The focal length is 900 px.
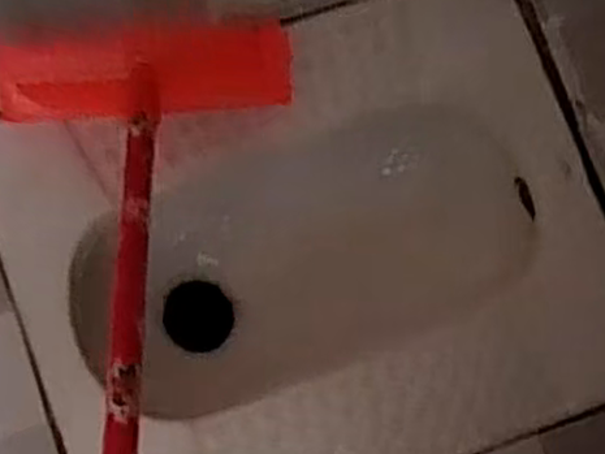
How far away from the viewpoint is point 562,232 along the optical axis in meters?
0.844

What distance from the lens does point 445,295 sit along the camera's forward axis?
855mm

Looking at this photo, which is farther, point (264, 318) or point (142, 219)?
point (264, 318)

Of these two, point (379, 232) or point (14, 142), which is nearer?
point (14, 142)

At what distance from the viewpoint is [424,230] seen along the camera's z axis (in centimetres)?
85.4

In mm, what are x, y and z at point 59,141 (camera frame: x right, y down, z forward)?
(-213, -75, 787)

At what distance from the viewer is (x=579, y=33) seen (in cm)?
85.8

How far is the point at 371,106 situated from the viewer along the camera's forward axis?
832 millimetres

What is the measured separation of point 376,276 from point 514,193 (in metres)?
0.149

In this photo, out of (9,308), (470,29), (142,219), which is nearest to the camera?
(142,219)

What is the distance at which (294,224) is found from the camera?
0.857m

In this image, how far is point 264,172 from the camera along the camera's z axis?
82.8cm

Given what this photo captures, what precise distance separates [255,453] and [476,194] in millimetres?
315

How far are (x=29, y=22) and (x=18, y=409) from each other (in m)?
0.338

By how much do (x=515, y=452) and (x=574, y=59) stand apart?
0.362m

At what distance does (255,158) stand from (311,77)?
8.6 centimetres

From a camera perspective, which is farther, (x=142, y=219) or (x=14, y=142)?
(x=14, y=142)

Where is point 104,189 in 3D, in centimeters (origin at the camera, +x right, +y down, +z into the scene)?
(-17.4, -3.3, 79.2)

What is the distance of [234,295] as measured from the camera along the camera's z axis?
910 mm

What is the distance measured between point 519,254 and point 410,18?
23.8 centimetres

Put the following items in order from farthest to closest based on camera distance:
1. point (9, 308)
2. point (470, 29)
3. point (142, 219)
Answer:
point (470, 29) > point (9, 308) > point (142, 219)

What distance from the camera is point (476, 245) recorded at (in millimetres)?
852

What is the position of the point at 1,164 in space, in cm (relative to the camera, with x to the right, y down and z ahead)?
(-26.0, -5.4, 77.7)
